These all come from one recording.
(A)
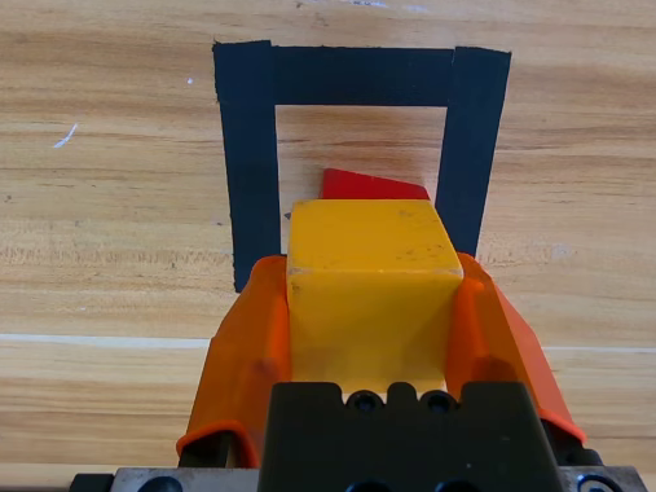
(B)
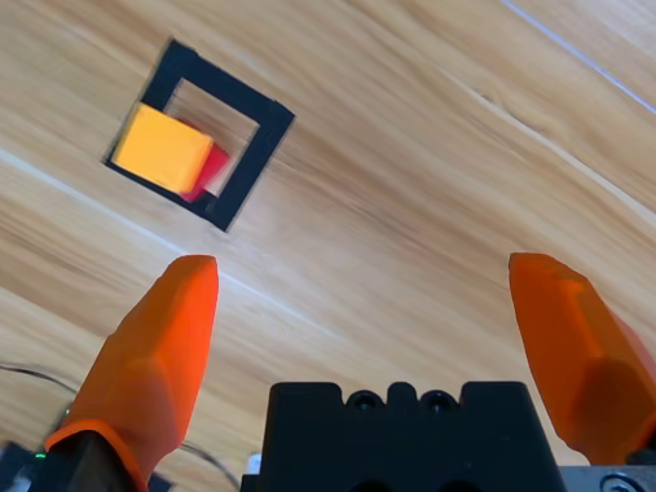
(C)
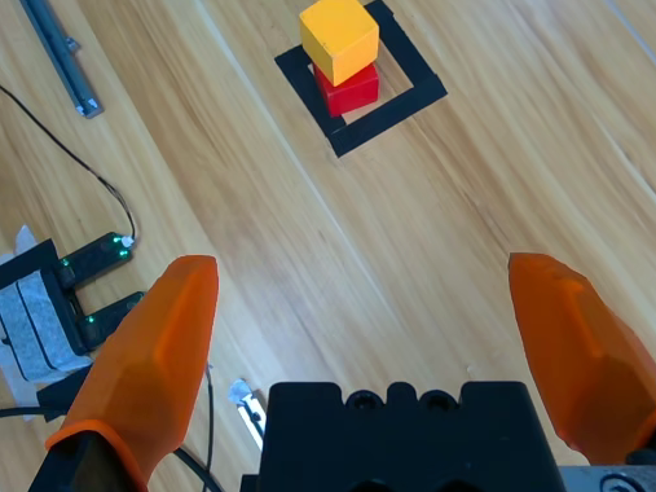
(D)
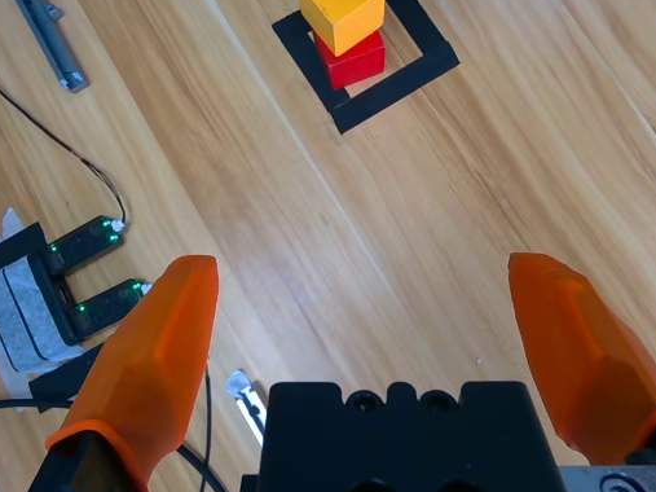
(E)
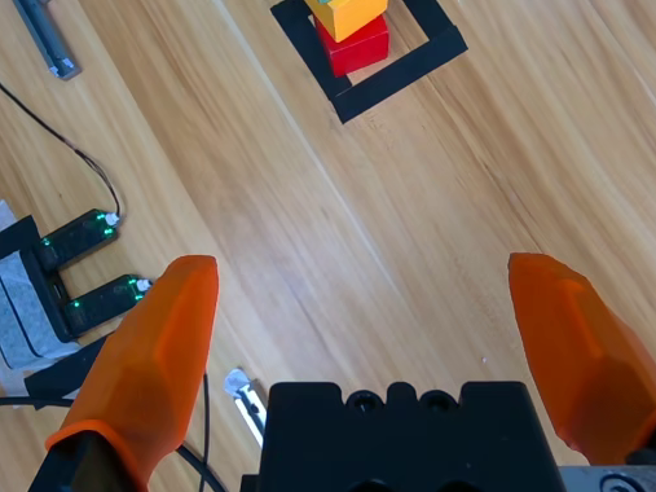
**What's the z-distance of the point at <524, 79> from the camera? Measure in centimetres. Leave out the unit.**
34.4

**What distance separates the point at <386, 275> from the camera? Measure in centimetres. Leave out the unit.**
34.6

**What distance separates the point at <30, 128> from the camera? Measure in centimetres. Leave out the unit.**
37.9

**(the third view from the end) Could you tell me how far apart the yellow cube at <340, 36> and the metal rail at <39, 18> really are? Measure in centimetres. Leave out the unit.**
27.1

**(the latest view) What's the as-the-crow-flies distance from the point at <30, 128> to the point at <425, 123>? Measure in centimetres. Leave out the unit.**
28.9

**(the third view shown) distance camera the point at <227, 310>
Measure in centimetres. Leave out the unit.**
38.7

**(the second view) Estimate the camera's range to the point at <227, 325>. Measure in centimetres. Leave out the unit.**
39.9

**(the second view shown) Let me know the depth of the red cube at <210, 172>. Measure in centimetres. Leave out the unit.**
35.2

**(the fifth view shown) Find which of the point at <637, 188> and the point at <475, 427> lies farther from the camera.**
point at <637, 188>

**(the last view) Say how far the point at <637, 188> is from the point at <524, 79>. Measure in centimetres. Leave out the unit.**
10.5

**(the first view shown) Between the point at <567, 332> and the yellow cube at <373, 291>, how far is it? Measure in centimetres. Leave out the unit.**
15.0

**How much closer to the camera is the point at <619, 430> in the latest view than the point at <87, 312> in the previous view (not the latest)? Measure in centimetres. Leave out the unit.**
26.6

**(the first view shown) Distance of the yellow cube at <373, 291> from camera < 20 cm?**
Yep.

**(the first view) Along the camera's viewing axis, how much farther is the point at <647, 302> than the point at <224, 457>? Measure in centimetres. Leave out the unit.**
13.6

